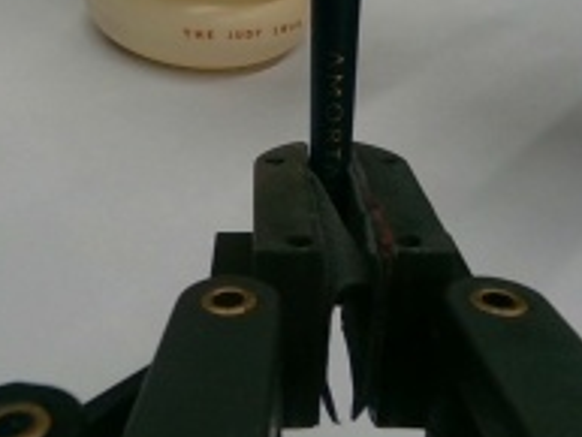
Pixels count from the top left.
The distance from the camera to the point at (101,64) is 26.2 centimetres.
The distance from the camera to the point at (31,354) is 16.0 centimetres.
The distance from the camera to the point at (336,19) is 7.8 centimetres.
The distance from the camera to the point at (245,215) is 21.0 centimetres.
